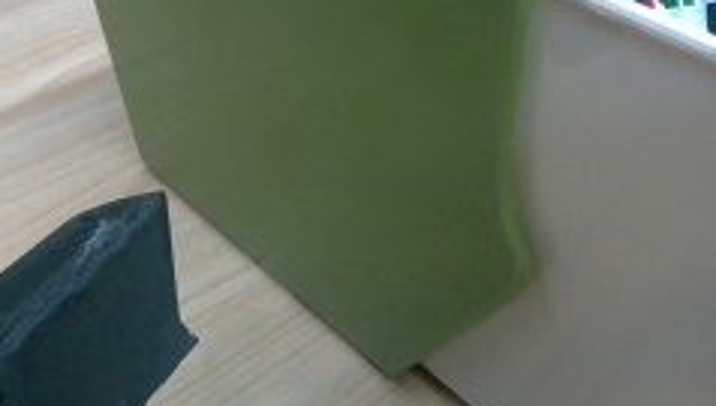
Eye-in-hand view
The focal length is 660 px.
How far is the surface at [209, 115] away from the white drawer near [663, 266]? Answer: approx 120 mm
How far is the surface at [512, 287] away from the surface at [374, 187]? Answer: approx 35 mm
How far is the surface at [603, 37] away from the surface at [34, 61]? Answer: approx 265 mm
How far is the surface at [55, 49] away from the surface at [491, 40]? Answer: approx 250 mm
